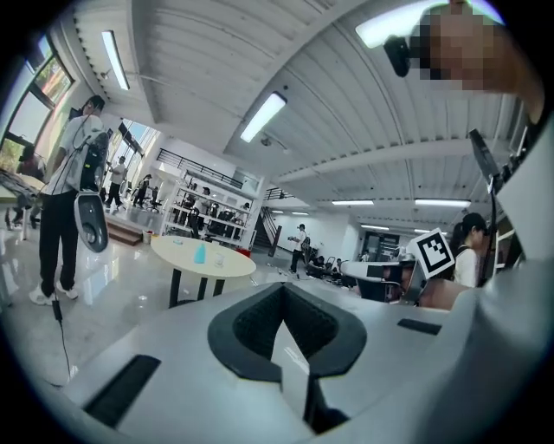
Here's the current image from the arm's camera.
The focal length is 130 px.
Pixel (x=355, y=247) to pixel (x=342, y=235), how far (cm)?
Just about 117.1cm.
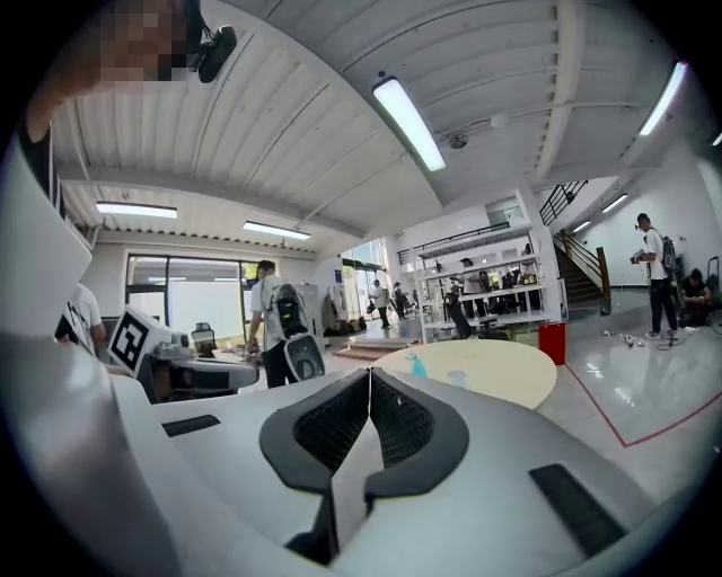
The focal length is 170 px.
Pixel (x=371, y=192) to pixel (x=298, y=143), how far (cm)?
Just about 137.6cm.
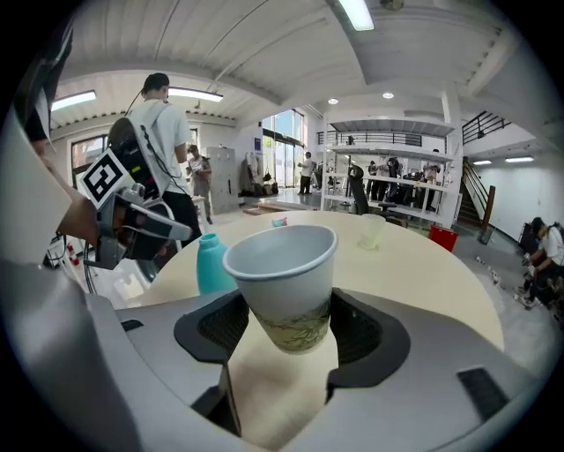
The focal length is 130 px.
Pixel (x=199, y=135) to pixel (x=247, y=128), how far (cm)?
Just about 172.6cm.
